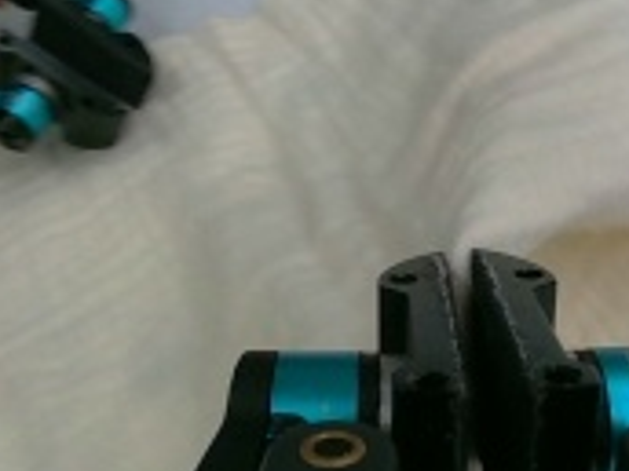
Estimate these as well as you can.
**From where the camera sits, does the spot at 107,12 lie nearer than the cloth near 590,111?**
No.

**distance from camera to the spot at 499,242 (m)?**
Around 0.146 m.

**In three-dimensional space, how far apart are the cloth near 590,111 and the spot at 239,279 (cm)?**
Around 9.6 cm.

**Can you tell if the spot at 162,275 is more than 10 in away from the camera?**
No.

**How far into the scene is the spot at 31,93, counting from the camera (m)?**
Around 0.230 m.

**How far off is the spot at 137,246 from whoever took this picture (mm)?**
Around 226 mm.

